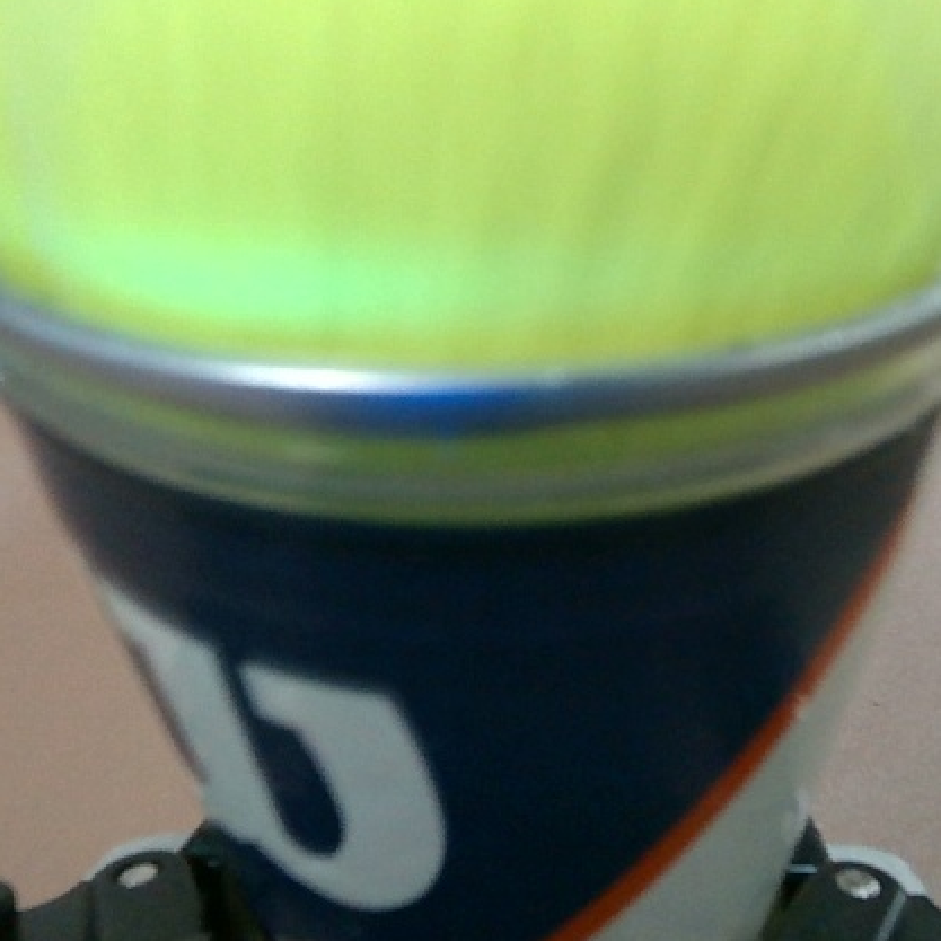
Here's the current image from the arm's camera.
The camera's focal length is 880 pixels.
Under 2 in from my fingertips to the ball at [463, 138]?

Nope

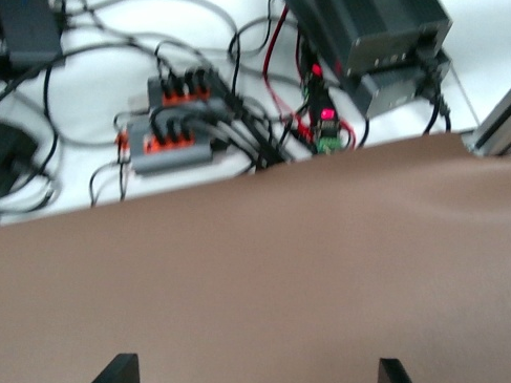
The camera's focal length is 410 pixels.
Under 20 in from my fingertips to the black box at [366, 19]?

Yep

